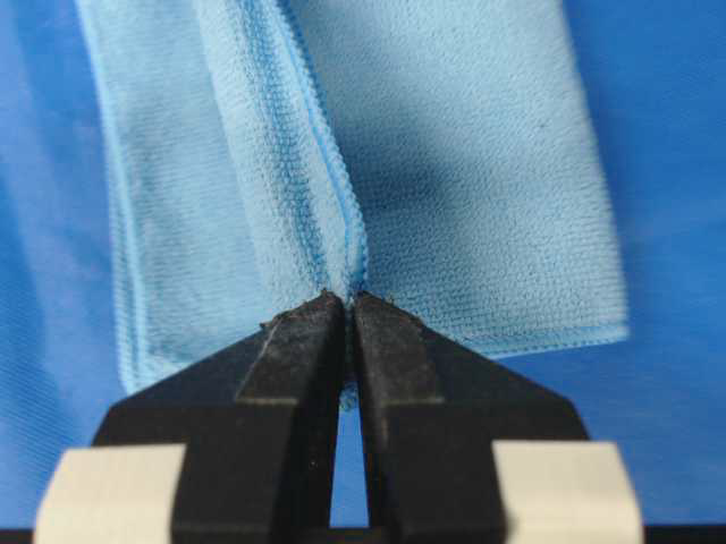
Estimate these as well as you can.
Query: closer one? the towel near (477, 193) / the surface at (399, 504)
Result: The surface at (399, 504) is nearer the lens.
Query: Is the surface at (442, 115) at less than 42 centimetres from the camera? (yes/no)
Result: Yes.
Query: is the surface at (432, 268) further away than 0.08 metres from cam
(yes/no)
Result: Yes.
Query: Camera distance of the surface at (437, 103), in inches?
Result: The camera is 8 inches from the surface at (437, 103).
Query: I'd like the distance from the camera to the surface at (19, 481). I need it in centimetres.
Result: Around 21 centimetres.
